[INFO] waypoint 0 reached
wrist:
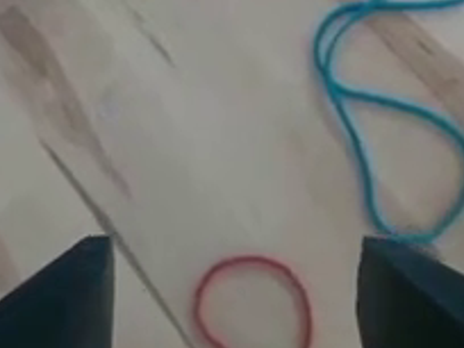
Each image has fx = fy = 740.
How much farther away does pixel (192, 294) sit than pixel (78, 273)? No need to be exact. Close to 7 inches.
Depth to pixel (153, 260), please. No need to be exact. It's about 10 inches away.
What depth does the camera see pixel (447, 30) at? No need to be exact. Somewhere near 11 inches.
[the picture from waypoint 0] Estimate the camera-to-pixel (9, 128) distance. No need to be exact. Its depth is about 11 inches.
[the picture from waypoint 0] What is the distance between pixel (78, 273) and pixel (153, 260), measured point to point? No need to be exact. 7 inches
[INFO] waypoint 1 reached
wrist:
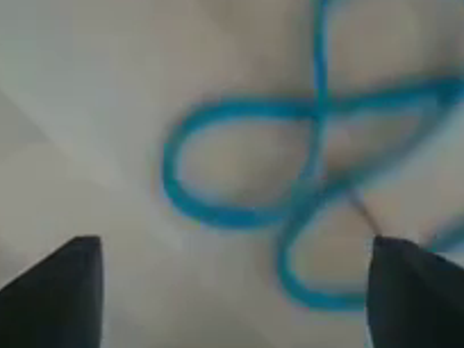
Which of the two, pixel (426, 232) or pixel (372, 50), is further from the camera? pixel (426, 232)
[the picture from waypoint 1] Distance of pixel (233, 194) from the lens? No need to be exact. About 6 inches from the camera.
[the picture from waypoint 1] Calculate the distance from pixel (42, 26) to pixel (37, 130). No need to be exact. I'd say 1 inch.
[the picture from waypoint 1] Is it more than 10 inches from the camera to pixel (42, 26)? No
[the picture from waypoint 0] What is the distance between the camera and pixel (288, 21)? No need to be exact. It's about 11 inches away.
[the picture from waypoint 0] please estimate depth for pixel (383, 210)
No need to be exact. Pixel (383, 210) sits about 10 inches away.
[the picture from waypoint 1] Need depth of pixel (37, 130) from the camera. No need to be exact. 5 inches or so.
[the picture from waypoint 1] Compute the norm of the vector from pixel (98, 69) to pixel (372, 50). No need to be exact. Somewhere around 2 inches.
